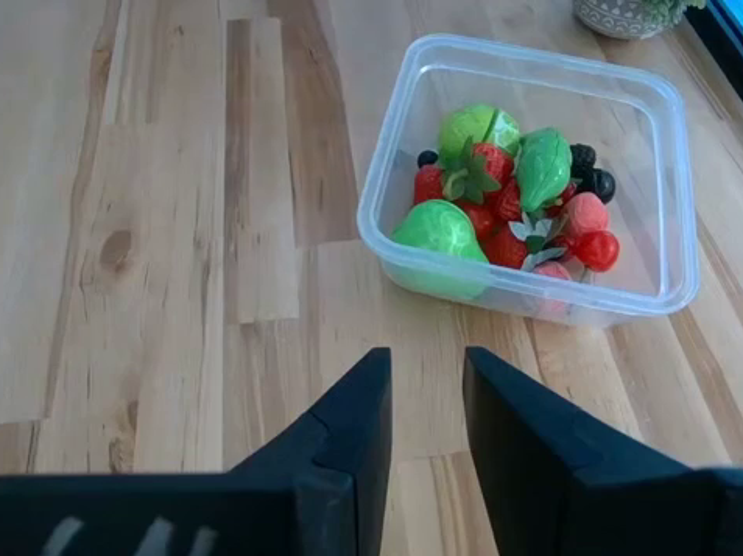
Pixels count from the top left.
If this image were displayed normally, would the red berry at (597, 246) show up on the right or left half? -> right
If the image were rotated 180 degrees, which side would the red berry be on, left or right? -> left
